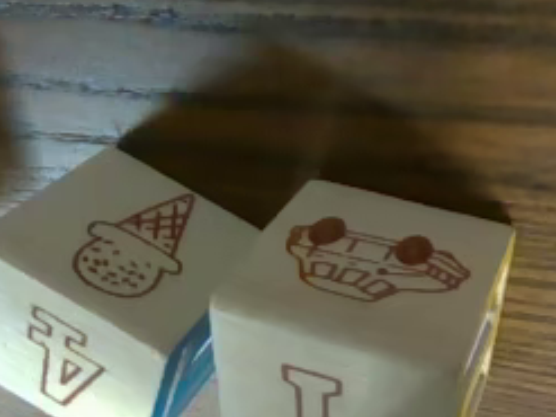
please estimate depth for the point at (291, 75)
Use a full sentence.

The depth of the point at (291, 75) is 0.102m.

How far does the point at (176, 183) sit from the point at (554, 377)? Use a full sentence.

A straight line from the point at (554, 377) to the point at (176, 183) would be 0.066m long.

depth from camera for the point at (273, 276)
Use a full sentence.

The scene depth at the point at (273, 276) is 0.088m.

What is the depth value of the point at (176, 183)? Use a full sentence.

From the look of it, the point at (176, 183) is 0.119m from the camera.

